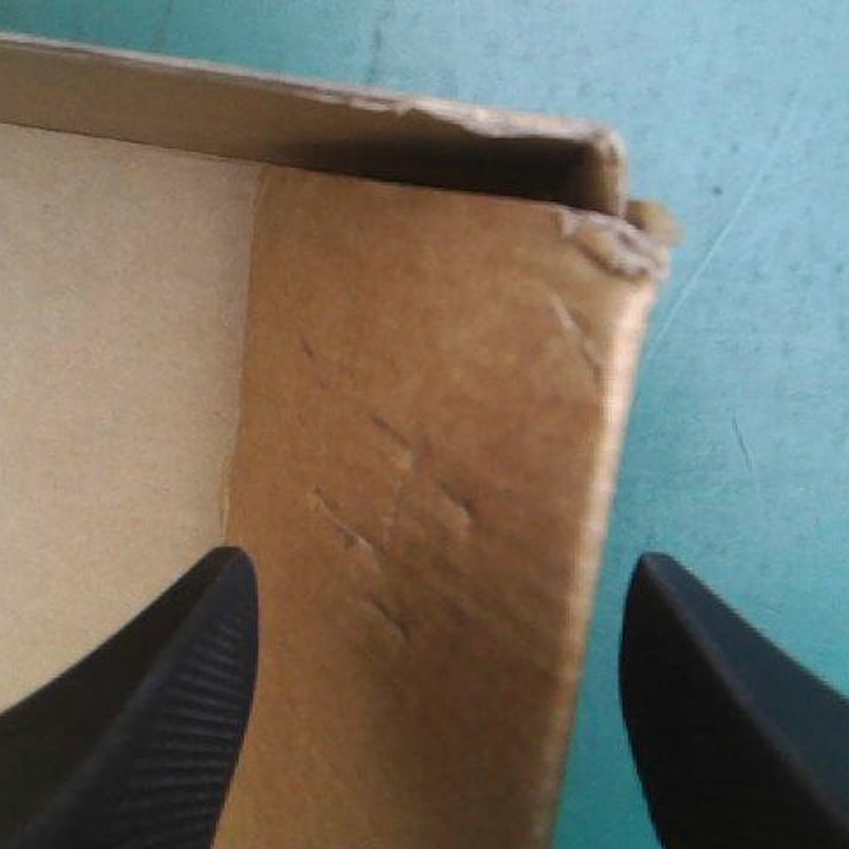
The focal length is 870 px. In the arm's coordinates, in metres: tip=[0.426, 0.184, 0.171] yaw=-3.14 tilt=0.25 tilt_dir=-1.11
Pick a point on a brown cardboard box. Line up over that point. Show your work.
Brown cardboard box: at (110, 234)
Going straight down, the gripper lands at: (472, 482)
Error right in the image ≈ -0.079 m
Error up in the image ≈ 0.053 m
Image right, in the arm's axes = (cos(yaw), sin(yaw)) = (cos(-3.14), sin(-3.14)) = (-1.000, -0.002)
Image up, in the arm's axes = (-sin(yaw), cos(yaw)) = (0.002, -1.000)
Move = error right · image right + error up · image up = -0.079 · (-1.000, -0.002) + 0.053 · (0.002, -1.000) = (0.079, -0.053) m
Target = tip + move = (0.426, 0.184) + (0.079, -0.053) = (0.505, 0.131) m
Length of the move = √(0.079² + (-0.053)²) = 0.095 m
Lined up already (within 0.02 m)? 0.095 ≥ 0.02, so no
